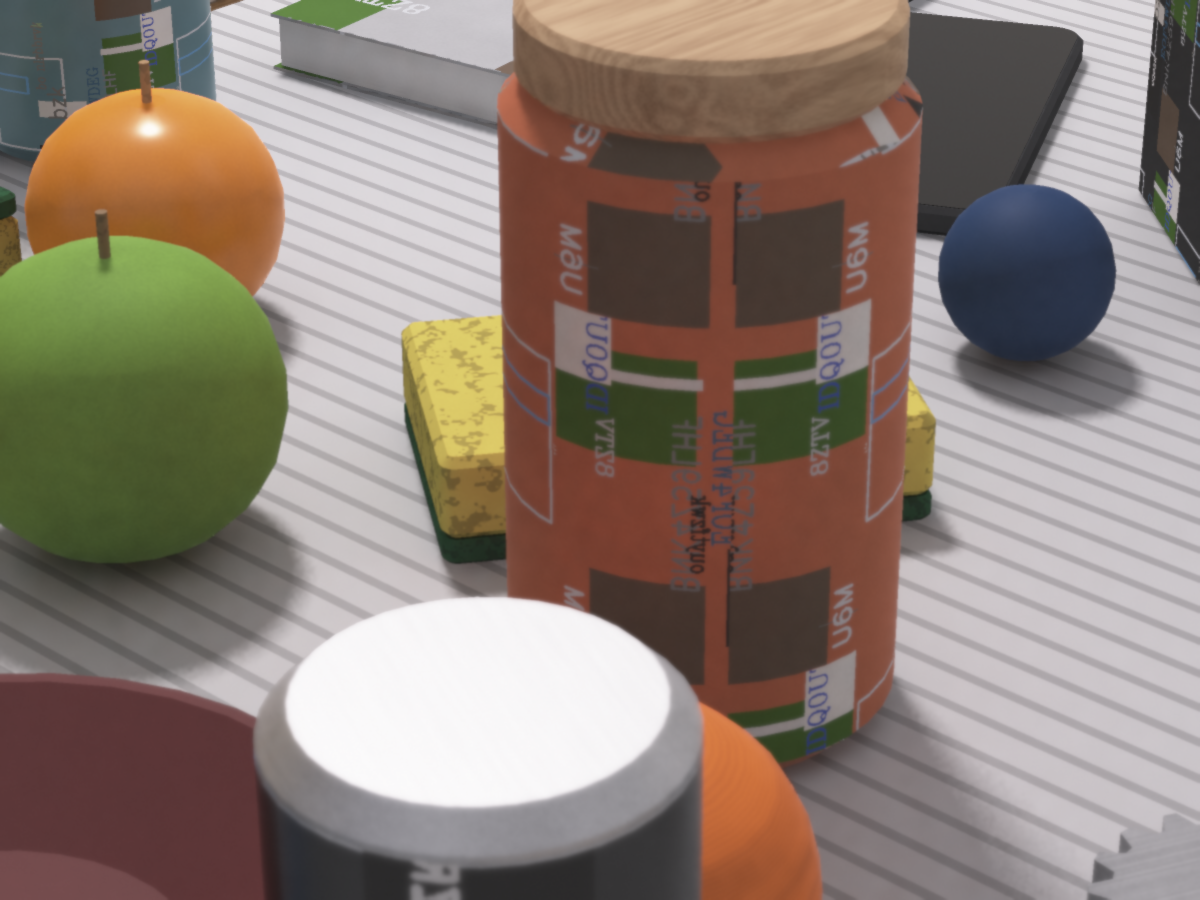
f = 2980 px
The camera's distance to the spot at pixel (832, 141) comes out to 51.3 centimetres.
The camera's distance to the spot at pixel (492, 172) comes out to 83.5 centimetres.
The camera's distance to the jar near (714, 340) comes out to 52.0 centimetres.
